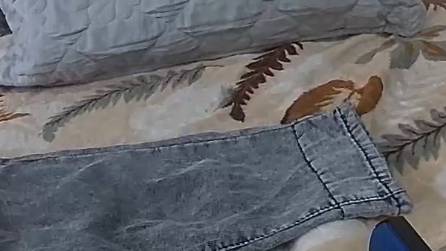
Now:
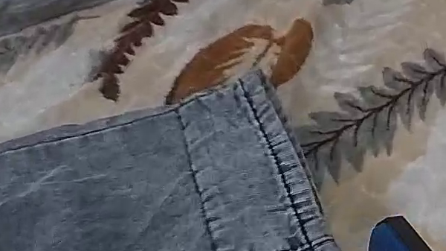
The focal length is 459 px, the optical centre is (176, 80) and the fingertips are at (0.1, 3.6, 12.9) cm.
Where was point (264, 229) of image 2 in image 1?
[361, 187]
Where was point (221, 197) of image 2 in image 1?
[330, 172]
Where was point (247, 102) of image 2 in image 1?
[342, 122]
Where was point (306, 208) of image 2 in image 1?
[385, 179]
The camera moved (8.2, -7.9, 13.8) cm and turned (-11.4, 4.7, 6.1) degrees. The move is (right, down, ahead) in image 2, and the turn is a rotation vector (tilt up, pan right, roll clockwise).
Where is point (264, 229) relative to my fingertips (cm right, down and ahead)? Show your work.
Same point in image 1: (361, 187)
Lens distortion: noticeable, but triangulation still works here
Without the rotation = (361, 187) rotated by (11.4, -4.7, -6.1) degrees = (320, 75)
Shift in y = 75 - 229 = -154 px
Pixels from centre = 75 - 80 = -5 px
Depth = (focal length × move down - pixels from centre × move ahead) / shift = (459 × (-7.9) - (-5) × 13.8) / (-154) = (-3626.1 - (-69)) / (-154) = -3557.1 / (-154) = 23.1 cm
Right of the camera ≈ 4.6 cm
Down from the camera ≈ 7.9 cm
From the fingertips = (right, down, depth) - fingertips = (4.6, 7.9, 23.1) - (0.1, 3.6, 12.9) = (4.5, 4.3, 10.2) cm
If I closed now, would that point be between the fingertips? no
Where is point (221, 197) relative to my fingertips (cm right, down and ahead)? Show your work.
Same point in image 1: (330, 172)
Lens distortion: noticeable, but triangulation still works here
Without the rotation = (330, 172) rotated by (11.4, -4.7, -6.1) degrees = (291, 64)
Shift in y = 64 - 197 = -133 px
Pixels from centre = 64 - 80 = -16 px
Depth = (focal length × move down - pixels from centre × move ahead) / shift = (459 × (-7.9) - (-16) × 13.8) / (-133) = (-3626.1 - (-220.8)) / (-133) = -3405.3 / (-133) = 25.6 cm
Right of the camera ≈ 2.5 cm
Down from the camera ≈ 6.7 cm
From the fingertips = (right, down, depth) - fingertips = (2.5, 6.7, 25.6) - (0.1, 3.6, 12.9) = (2.4, 3.1, 12.7) cm
If I closed now, would that point be between the fingertips? no
